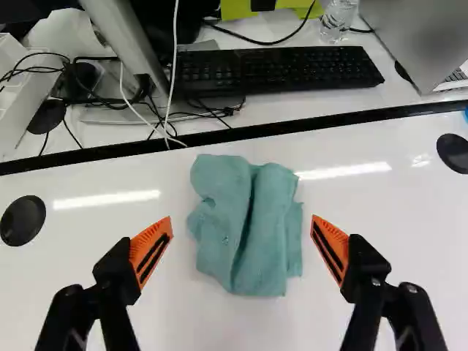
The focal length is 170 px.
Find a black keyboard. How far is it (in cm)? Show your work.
Position in the image: (251, 71)
Opposite edges: (175, 75), (374, 66)
Size in the image = sqrt((374 - 175)^2 + (75 - 66)^2) = 199 px
Physical size: about 42.4 cm
Depth = focal length * physical size / size in the image = 170 * 42.4 / 199 = 36.2 cm
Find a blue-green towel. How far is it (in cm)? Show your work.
Position in the image: (246, 222)
Opposite edges: (244, 159), (244, 294)
Size in the image = 294 - 159 = 135 px
Physical size: about 20.4 cm
Depth = focal length * physical size / size in the image = 170 * 20.4 / 135 = 25.7 cm
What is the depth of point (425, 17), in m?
0.314
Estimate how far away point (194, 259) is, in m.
0.277
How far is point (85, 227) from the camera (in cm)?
29.1
